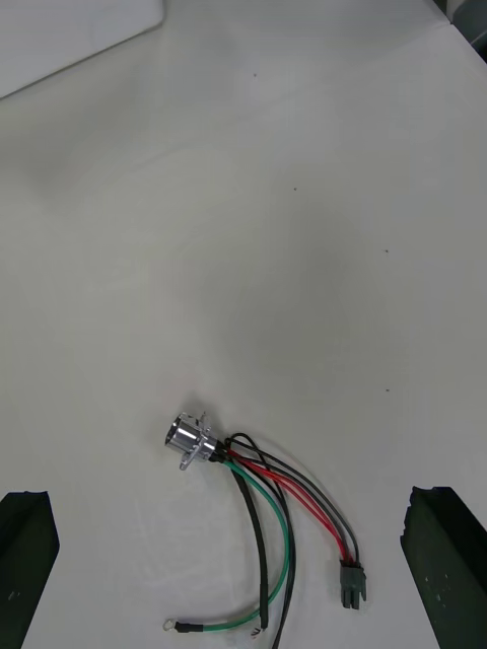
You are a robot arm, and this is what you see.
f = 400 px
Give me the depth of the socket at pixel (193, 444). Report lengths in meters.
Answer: 0.278 meters
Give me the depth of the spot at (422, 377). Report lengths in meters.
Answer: 0.300 meters
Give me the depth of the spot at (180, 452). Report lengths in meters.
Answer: 0.286 meters
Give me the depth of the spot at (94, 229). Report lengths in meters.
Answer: 0.349 meters
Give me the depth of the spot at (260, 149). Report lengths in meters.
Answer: 0.359 meters
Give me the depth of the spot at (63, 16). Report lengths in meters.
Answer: 0.341 meters
